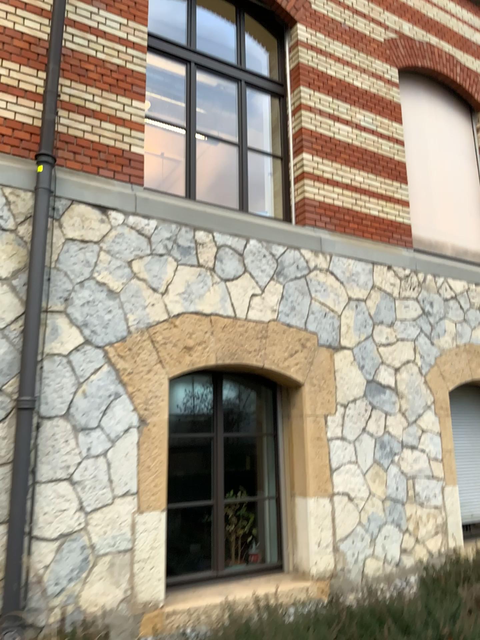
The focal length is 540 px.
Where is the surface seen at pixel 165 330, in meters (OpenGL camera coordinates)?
(-0.58, -0.13, -4.21)

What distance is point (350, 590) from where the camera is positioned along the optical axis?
10.3 ft

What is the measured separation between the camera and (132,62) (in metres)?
4.69

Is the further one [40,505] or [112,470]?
[112,470]

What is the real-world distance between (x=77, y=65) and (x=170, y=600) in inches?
169

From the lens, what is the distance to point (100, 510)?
3.67 m

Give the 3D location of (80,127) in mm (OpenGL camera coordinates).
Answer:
(-1274, 1488, -4289)

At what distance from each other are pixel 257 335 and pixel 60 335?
1.67 meters

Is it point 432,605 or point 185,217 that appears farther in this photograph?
point 185,217

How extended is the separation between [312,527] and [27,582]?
7.61 ft

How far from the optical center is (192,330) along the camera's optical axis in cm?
433

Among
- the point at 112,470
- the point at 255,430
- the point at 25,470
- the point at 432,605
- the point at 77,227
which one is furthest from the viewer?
the point at 255,430

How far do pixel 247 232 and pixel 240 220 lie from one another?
131 millimetres

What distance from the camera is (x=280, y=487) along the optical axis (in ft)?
15.9

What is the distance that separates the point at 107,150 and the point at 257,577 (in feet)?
12.4

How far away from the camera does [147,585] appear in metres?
3.72

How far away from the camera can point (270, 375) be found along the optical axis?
474 centimetres

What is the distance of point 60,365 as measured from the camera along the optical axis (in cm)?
373

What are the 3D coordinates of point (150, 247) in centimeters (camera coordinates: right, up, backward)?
(-72, 53, -431)

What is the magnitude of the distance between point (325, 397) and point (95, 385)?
2.11m

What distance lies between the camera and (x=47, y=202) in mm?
3959

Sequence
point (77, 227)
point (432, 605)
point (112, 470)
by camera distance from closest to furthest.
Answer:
point (432, 605) < point (112, 470) < point (77, 227)
